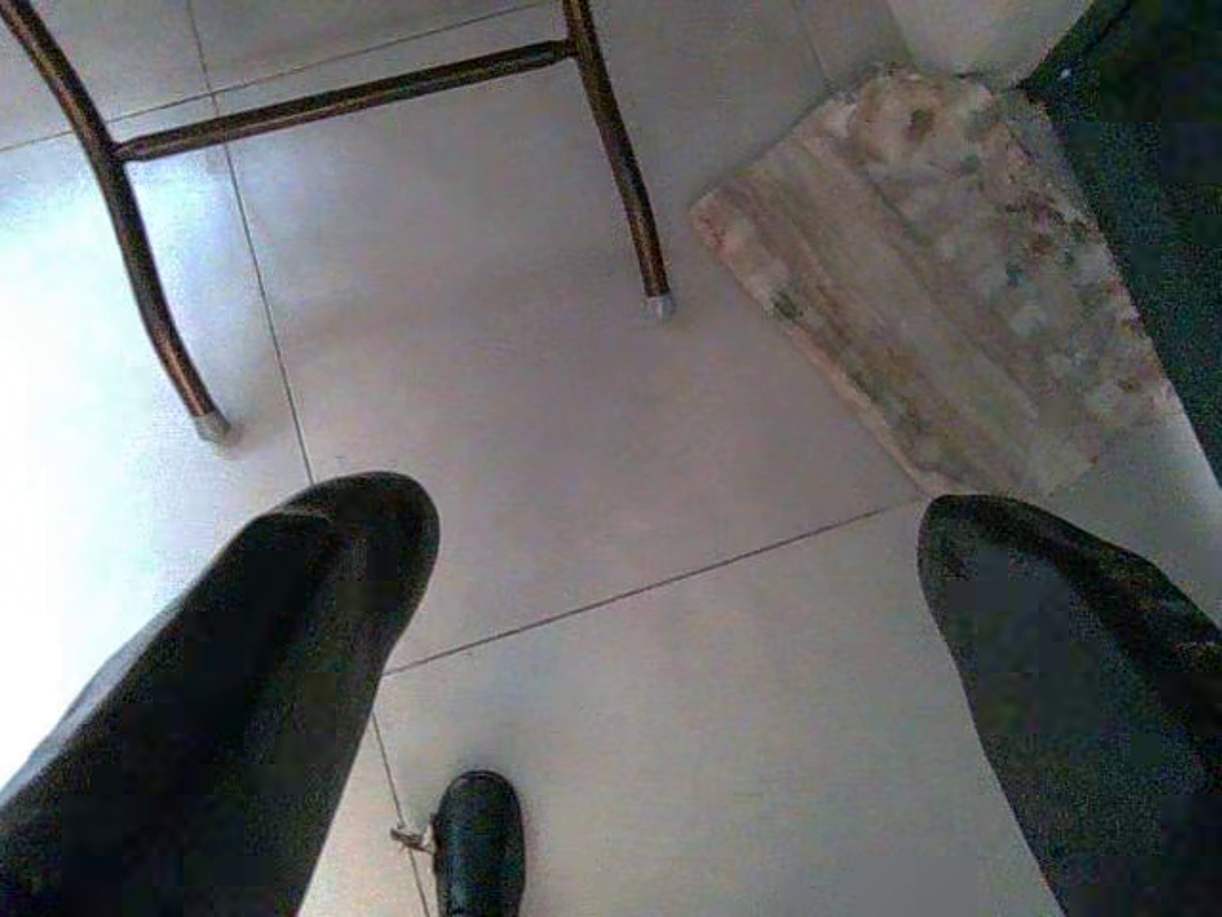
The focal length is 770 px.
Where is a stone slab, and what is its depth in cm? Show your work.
Position in the image: (938, 327)
Opposite edges: (819, 107), (1097, 460)
Size in pixels = sqrt((1097 - 819)^2 + (460 - 107)^2) = 449 px
Actual size: about 40.2 cm
Depth = focal length * actual size / size in pixels = 770 * 40.2 / 449 = 68.9 cm
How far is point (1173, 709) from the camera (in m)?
0.060
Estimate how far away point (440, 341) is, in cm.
65.7
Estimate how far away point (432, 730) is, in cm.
60.2
